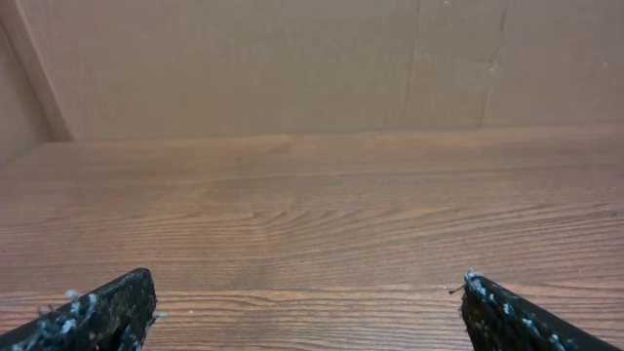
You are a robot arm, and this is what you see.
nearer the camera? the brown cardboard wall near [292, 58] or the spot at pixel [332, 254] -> Closer: the spot at pixel [332, 254]
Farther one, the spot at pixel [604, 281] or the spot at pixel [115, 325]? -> The spot at pixel [604, 281] is the farther one.
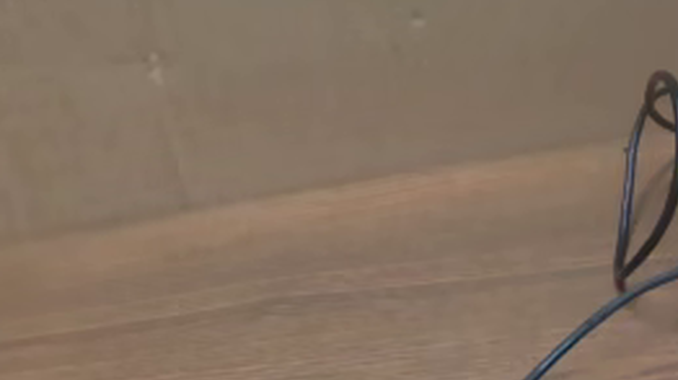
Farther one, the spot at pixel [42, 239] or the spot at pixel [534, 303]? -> The spot at pixel [42, 239] is the farther one.
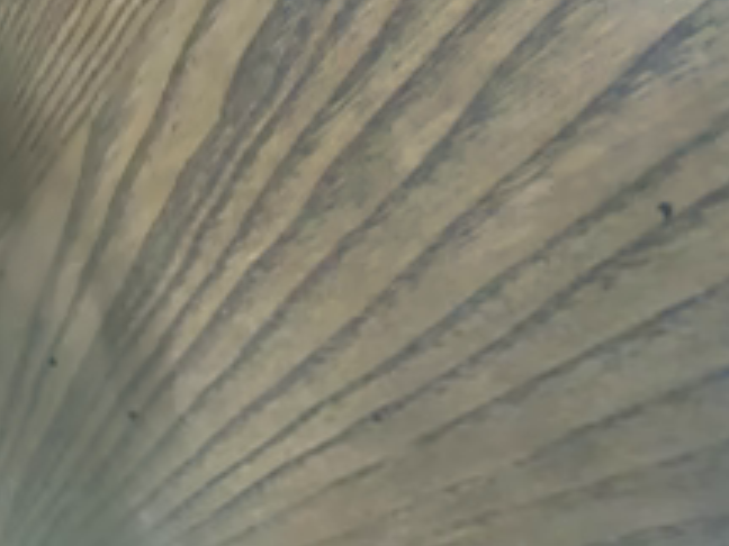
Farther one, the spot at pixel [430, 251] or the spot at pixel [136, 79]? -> The spot at pixel [136, 79] is the farther one.
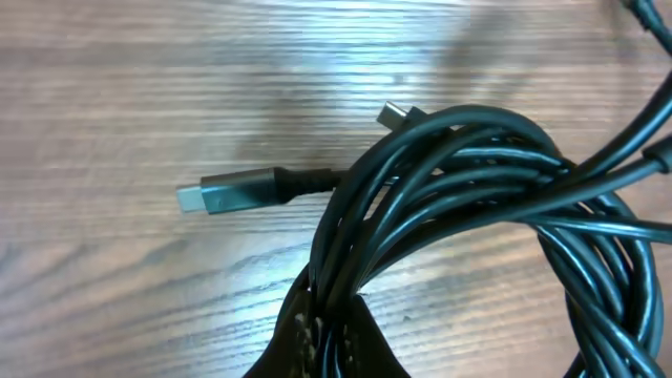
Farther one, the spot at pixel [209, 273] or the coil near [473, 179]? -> The spot at pixel [209, 273] is the farther one.
